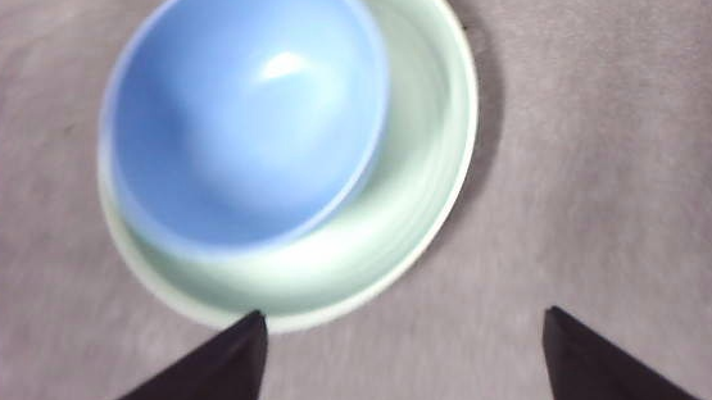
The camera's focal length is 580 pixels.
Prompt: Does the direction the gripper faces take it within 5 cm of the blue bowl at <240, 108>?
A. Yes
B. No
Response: B

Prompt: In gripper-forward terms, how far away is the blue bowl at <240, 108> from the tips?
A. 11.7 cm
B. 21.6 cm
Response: B

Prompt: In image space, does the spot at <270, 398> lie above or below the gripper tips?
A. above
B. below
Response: B

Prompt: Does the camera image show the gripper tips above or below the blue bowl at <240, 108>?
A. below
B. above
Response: A

